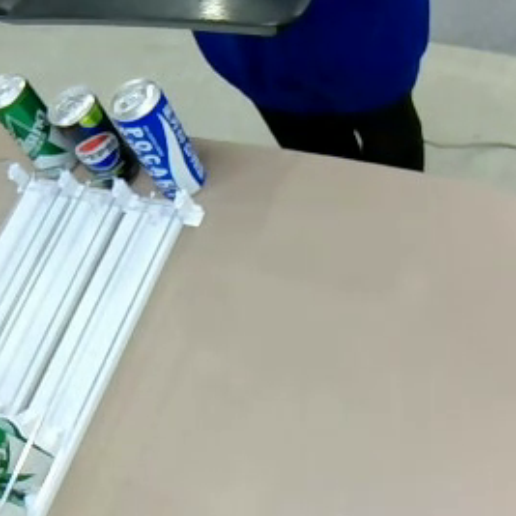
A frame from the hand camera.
Width-wise, the can @ (149,126) comes in at 5 cm.
The can @ (149,126) sits 63 cm from the camera.
The distance between the lens and the rack @ (22,306) is 73 cm.
